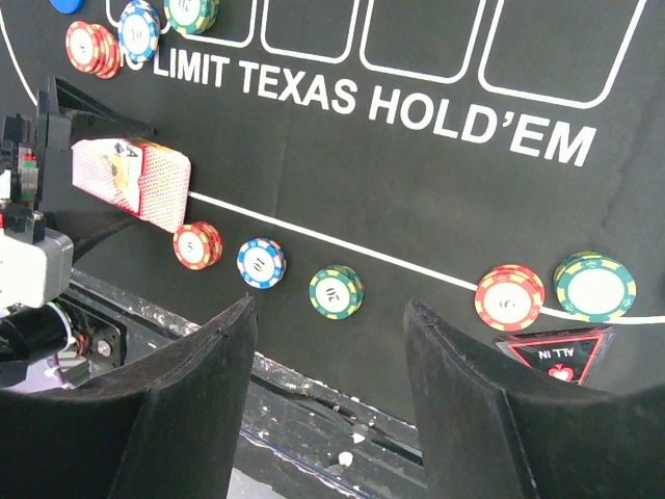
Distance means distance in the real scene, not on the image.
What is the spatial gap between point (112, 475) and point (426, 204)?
0.827ft

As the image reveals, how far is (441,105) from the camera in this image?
0.260 meters

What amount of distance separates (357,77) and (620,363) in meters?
0.254

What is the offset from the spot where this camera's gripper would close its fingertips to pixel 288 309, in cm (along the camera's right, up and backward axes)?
(-3.7, -2.8, -20.5)

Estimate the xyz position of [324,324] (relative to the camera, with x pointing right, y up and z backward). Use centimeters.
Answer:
(-0.7, -6.0, -34.3)

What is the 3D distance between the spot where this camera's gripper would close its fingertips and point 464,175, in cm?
16.2

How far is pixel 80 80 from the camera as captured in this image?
381mm

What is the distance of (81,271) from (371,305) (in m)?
0.349

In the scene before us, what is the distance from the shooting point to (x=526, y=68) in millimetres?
236

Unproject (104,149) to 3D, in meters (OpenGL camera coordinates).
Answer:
(-0.205, 0.093, -0.361)

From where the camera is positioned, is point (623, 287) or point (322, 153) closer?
point (623, 287)

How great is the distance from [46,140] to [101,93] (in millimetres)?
133

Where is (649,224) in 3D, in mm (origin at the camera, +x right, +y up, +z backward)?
(183, 17, -232)

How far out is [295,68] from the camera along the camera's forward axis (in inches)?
11.52

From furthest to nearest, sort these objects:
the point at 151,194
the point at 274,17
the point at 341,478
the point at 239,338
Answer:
the point at 341,478, the point at 151,194, the point at 274,17, the point at 239,338

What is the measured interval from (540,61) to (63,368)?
2.016 ft

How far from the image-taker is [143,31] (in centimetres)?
32.1

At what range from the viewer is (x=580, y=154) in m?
0.237

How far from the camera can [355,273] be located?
12.44 inches

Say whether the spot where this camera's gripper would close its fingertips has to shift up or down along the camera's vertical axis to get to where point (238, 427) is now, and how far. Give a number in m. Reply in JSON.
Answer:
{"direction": "down", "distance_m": 0.032}

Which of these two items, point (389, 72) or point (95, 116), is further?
point (95, 116)

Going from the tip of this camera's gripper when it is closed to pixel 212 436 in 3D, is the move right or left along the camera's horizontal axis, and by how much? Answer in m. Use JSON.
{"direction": "left", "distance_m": 0.027}

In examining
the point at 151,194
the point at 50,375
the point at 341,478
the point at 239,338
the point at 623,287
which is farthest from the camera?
the point at 50,375

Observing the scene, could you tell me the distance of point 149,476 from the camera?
2.59 inches

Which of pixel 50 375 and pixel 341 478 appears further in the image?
pixel 50 375

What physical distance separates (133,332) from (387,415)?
297 mm

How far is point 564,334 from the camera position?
0.262 m
